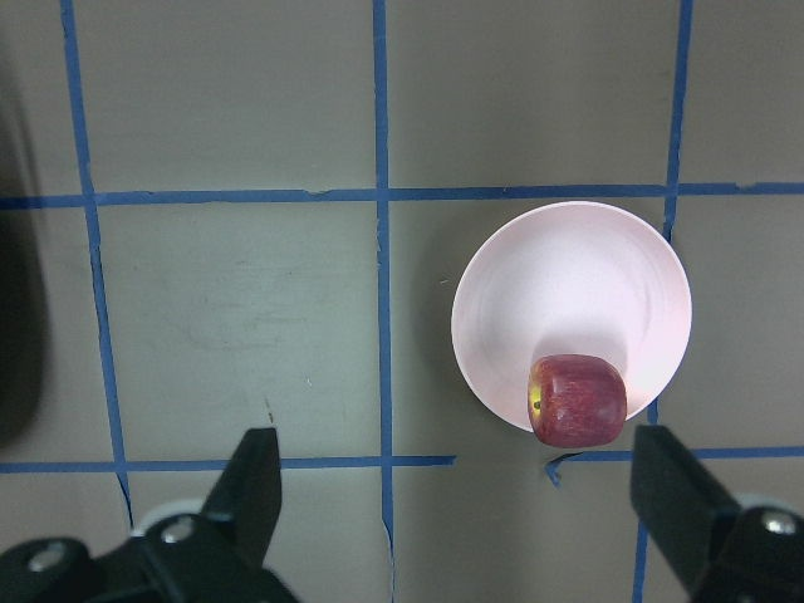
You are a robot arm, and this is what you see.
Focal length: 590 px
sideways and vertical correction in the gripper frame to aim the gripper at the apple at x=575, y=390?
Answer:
right: 10.4 centimetres, down: 8.5 centimetres
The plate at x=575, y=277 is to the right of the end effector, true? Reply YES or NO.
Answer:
YES
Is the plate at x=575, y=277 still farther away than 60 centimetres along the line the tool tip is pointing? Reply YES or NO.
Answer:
NO
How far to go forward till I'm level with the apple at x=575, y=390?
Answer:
roughly 26.9 centimetres
